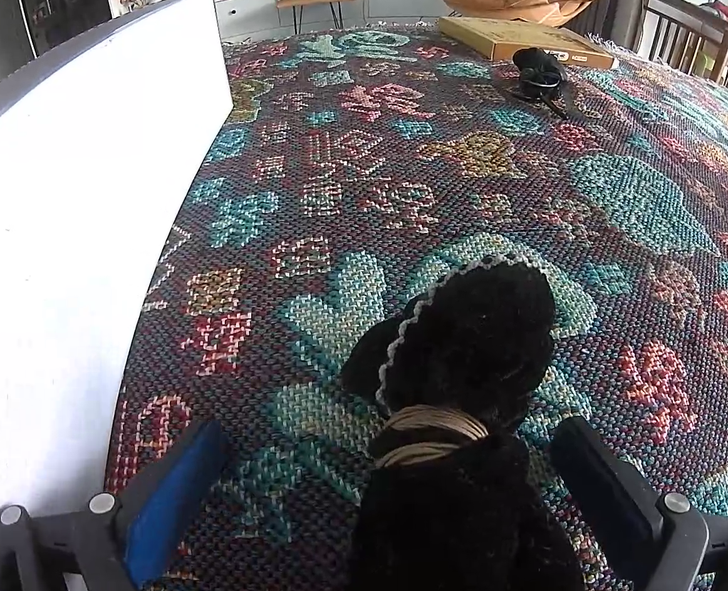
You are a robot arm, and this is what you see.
What's the z-distance of point <673, 269> from the camera? A rough figure will do.
14cm
Point to a black plush toy, then give the depth in centimeters. Answer "absent" if you can't see it.
<462, 442>, 8cm
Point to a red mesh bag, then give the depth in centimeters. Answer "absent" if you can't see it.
absent
Which of the flat cardboard box and point <250, 225> is at the greater distance from the camera? Answer "absent" if you can't see it.
the flat cardboard box
Point to any tabletop. Answer "absent" if you can't see it.
<600, 205>
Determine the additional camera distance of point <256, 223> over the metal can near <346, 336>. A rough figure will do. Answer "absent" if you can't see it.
absent
